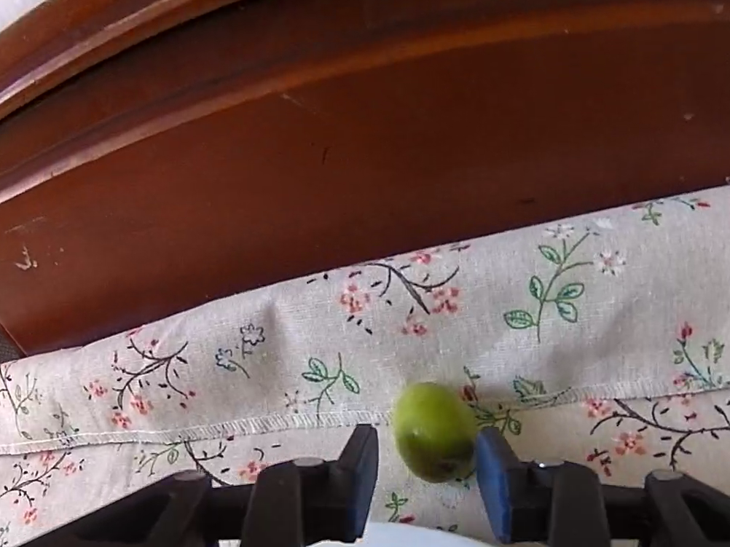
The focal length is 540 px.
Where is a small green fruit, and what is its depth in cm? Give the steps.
Pixel: (435, 431)
Edge pixels: (434, 382), (434, 483)
Apparent span = 483 − 382 = 101 px
True span ≈ 3.3 cm
Depth = focal length × true span ÷ apparent span = 540 × 3.3 ÷ 101 = 17.6 cm
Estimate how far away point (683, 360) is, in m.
0.177
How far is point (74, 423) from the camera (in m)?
0.214
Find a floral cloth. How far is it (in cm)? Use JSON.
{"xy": [255, 360], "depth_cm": 19.8}
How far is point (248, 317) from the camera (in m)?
0.195
